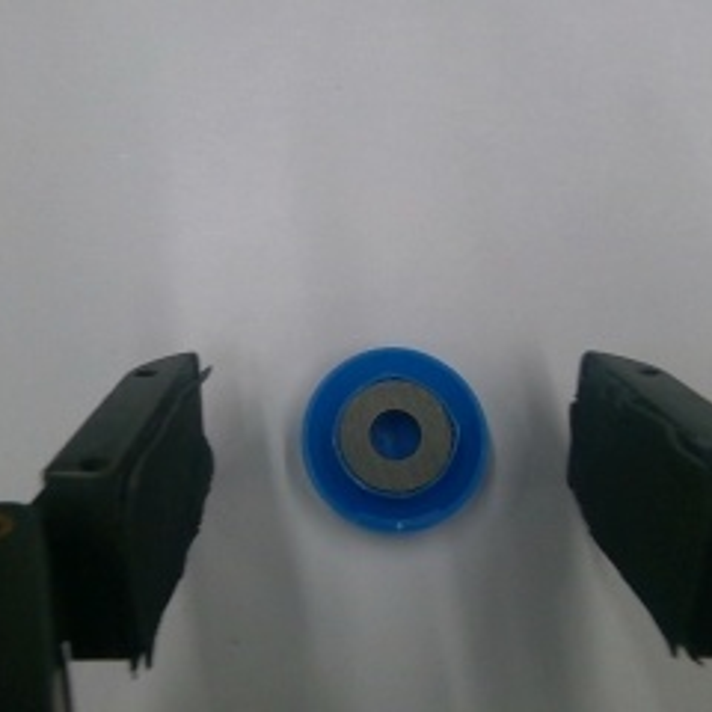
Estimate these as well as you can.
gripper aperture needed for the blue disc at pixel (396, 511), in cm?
Something like 2.8 cm.

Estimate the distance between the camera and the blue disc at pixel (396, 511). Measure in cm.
Estimated at 9.8 cm.

